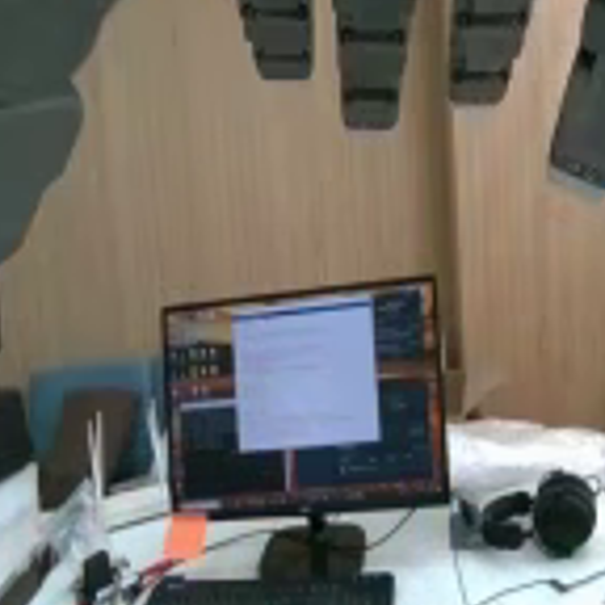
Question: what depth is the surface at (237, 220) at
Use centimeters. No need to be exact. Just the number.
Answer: 275

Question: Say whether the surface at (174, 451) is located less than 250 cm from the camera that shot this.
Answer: yes

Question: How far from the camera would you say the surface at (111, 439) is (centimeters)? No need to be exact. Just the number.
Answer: 236

